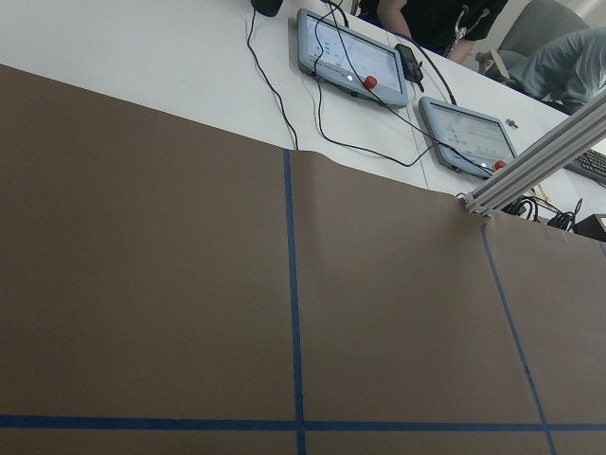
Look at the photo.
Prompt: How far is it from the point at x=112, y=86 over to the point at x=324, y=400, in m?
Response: Roughly 0.590 meters

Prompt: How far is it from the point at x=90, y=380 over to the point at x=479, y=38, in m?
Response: Roughly 1.892 meters

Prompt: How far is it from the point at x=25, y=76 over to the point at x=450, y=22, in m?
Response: Roughly 1.605 meters

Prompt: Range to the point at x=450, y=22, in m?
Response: Roughly 1.705 meters

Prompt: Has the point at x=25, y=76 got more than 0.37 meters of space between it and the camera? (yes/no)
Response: Yes

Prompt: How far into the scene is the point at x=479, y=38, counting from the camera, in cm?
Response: Roughly 178.6 centimeters

